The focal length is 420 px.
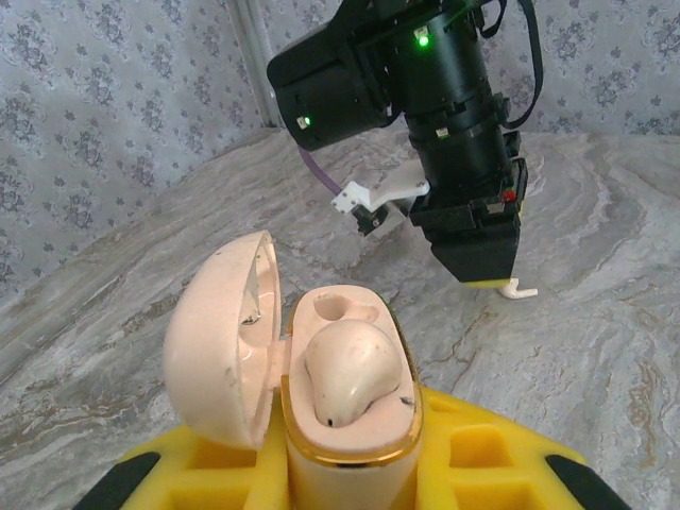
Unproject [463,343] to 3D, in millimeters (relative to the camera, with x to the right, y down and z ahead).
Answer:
(92, 68, 321)

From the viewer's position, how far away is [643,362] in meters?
0.281

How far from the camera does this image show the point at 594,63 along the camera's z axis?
1.865 feet

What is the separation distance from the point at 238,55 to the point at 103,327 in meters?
0.577

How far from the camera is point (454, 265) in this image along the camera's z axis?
0.303m

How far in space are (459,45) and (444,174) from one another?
7.8cm

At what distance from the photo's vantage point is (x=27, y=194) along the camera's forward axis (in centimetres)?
50.9

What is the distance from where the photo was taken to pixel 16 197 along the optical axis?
0.501 meters

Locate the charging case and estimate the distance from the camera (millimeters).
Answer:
(367,438), 57 millimeters

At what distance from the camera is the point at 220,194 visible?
60.4 centimetres

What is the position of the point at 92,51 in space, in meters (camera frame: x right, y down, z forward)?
(-0.339, -0.274, 0.554)

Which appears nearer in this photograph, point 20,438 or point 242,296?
point 242,296

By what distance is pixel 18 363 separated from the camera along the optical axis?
39.5cm

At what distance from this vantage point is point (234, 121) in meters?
0.792

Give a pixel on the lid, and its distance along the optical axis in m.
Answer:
(218, 340), 0.058 m

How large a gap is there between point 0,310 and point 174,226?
212 mm

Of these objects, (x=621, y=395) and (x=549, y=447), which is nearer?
(x=549, y=447)

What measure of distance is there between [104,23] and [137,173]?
0.204 metres

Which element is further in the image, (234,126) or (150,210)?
(234,126)
